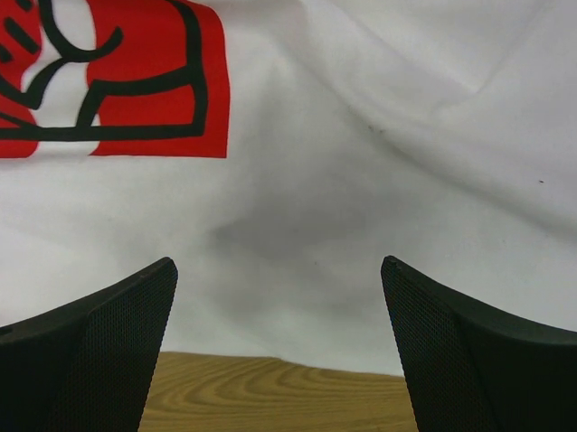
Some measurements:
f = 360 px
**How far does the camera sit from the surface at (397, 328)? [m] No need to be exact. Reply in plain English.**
Estimated at 0.13 m.

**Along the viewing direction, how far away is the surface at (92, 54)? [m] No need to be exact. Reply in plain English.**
It's 0.15 m away.

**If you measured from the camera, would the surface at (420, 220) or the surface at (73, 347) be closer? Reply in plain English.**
The surface at (73, 347) is nearer.

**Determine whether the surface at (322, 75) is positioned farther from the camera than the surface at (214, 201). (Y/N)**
N

